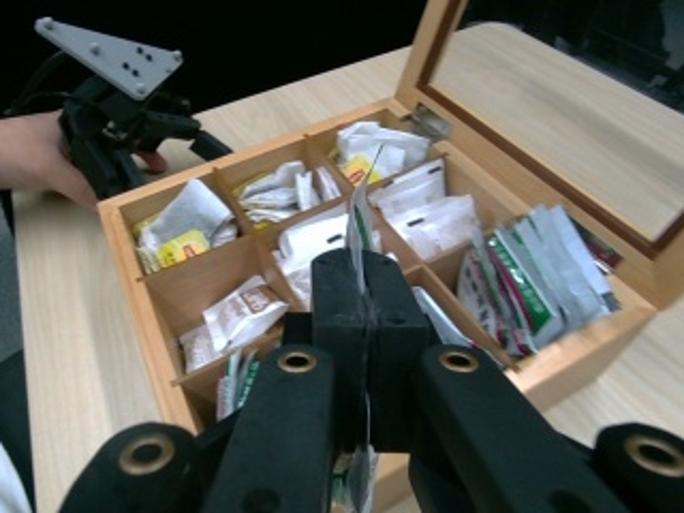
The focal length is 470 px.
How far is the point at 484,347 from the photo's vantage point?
0.728ft

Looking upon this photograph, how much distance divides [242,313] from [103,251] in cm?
17.9

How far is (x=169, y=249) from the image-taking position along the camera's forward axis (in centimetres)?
28.4

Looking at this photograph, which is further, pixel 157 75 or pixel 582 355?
pixel 157 75

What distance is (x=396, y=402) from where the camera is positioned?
0.082 m

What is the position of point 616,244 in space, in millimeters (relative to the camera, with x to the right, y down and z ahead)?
(140, -6, 248)

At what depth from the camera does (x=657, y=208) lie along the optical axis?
0.839 feet

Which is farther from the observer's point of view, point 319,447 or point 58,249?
point 58,249

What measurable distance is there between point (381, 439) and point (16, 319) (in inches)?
49.18

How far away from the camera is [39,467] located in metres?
0.256

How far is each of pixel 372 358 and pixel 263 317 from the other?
0.568 feet

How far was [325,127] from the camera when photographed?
340 millimetres

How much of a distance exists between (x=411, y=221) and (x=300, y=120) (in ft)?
0.783

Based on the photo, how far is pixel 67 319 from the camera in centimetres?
32.1

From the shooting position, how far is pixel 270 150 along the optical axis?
1.064 feet

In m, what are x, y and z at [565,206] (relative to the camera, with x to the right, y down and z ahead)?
(0.123, -0.028, 0.266)

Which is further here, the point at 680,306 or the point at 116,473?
the point at 680,306
